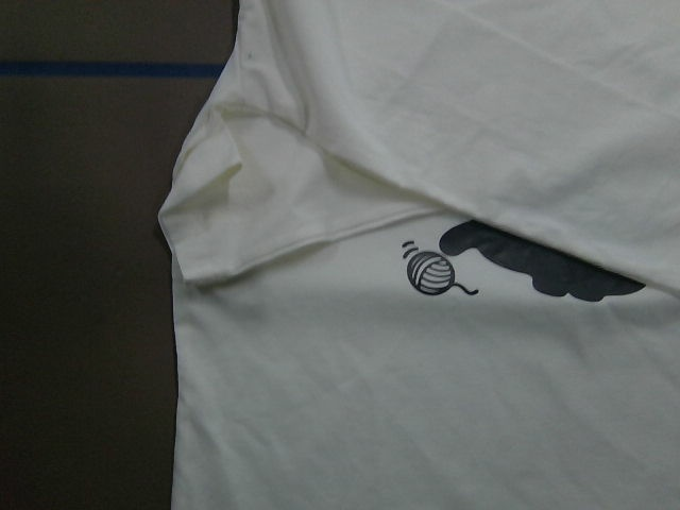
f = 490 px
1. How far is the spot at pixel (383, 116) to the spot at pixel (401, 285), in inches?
4.4
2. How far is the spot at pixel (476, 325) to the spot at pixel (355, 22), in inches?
8.6
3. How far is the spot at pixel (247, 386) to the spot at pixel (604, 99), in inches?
12.3
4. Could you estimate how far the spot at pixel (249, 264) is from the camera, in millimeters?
309
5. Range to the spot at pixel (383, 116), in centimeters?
32.8
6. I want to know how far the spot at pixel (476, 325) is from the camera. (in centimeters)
31.8
